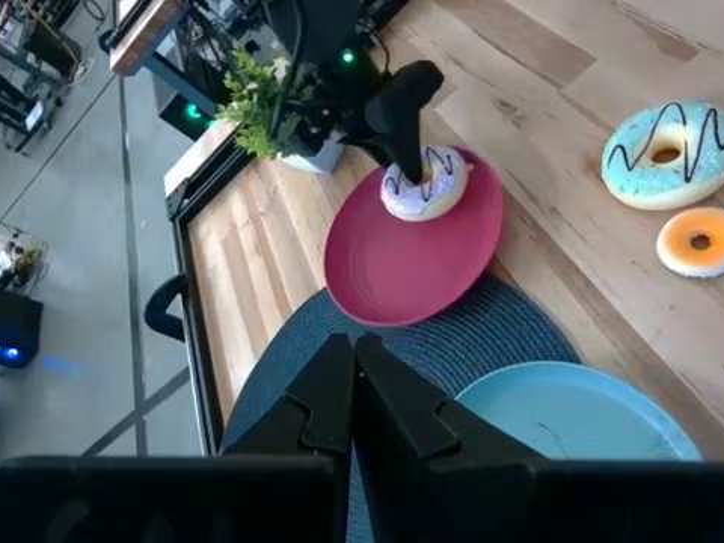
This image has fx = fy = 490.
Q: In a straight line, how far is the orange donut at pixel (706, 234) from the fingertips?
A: Something like 34.1 centimetres.
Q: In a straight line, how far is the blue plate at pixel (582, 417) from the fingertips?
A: Something like 30.0 centimetres.
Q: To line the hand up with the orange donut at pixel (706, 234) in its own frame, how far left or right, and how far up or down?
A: Shift 25.6 centimetres right and 3.0 centimetres down.
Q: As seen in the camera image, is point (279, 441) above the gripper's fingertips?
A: No.
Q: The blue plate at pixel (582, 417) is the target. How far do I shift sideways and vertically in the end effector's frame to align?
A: It's 17.7 centimetres right and 15.2 centimetres down.
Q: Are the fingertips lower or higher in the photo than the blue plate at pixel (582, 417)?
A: In the photo, the fingertips appear higher than the blue plate at pixel (582, 417).
